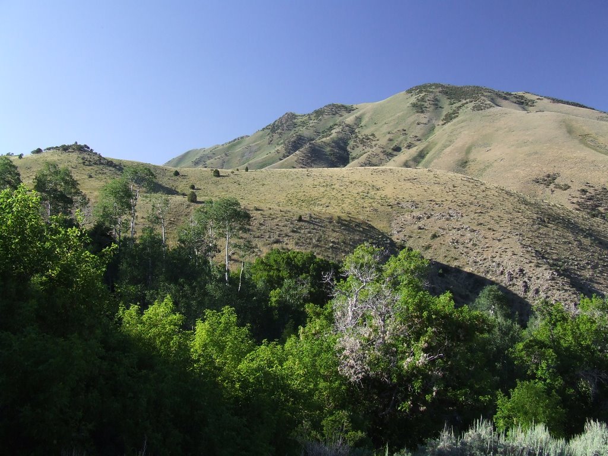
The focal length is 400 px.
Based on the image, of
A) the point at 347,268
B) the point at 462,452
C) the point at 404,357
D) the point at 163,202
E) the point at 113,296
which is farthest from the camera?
the point at 163,202

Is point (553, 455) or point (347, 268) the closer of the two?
point (553, 455)

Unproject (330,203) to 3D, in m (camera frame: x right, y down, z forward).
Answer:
(4.65, -4.24, 71.06)

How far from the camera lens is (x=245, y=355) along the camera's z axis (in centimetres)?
1470

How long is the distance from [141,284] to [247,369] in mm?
20053

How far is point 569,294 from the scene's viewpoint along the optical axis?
45.7 metres

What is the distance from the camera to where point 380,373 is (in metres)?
15.9

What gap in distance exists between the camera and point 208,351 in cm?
1392

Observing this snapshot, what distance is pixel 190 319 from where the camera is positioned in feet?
87.9

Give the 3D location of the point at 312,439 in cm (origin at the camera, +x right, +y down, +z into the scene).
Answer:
(25, 658, 1253)

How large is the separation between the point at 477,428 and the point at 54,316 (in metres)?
13.1

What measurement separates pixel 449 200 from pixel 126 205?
176 ft

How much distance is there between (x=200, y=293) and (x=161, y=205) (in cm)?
2740

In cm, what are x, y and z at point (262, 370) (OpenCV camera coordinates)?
(-131, 448, 1266)

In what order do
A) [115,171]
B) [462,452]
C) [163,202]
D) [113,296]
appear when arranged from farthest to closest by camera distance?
1. [115,171]
2. [163,202]
3. [113,296]
4. [462,452]

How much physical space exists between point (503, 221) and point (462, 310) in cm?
5164

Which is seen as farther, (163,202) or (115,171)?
(115,171)

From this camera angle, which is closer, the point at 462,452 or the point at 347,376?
the point at 462,452

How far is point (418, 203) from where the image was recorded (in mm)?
71125

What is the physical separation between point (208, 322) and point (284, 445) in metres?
6.73

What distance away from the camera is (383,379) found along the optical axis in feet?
52.4

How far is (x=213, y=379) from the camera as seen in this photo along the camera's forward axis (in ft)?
39.0

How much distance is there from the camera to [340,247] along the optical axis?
2121 inches
